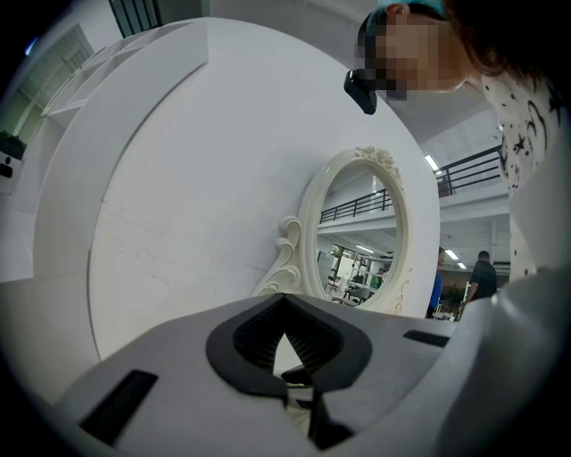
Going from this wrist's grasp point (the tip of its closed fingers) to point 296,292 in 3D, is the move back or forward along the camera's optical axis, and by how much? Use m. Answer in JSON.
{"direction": "forward", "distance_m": 0.237}

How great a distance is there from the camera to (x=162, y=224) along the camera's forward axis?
0.317 metres

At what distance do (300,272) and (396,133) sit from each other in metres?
0.985

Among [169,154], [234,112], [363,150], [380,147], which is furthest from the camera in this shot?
[380,147]

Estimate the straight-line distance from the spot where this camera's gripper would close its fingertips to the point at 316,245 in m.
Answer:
0.257

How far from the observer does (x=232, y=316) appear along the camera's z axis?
7.2 cm

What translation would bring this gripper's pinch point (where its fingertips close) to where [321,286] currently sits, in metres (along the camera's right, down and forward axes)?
(0.094, 0.109, 0.244)

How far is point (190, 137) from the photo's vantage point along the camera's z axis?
344mm

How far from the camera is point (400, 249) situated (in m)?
0.491

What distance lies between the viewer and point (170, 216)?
0.325 meters

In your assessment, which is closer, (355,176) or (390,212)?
(355,176)

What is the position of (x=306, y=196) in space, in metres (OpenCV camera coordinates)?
(0.061, -0.095, 0.383)

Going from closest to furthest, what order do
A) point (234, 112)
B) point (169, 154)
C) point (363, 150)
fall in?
point (169, 154) → point (234, 112) → point (363, 150)

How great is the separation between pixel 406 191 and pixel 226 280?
86.7cm

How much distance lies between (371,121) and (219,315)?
914 mm

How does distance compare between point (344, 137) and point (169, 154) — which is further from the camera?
point (344, 137)

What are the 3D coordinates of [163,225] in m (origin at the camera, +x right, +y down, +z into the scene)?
(-0.358, -0.011, 0.318)

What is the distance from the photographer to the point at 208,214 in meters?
0.350

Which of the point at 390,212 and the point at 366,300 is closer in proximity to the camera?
the point at 366,300

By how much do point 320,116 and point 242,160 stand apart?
38.1cm

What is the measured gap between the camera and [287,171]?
1.327 feet

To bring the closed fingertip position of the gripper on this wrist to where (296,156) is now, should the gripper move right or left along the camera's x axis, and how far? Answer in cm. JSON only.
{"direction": "right", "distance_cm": 2.9}

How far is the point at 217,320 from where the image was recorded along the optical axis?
0.215 feet

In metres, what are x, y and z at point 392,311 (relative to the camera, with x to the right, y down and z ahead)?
(0.462, 0.359, 0.438)

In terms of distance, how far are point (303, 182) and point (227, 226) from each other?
0.868 ft

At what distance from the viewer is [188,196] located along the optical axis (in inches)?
13.36

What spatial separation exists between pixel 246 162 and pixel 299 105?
352mm
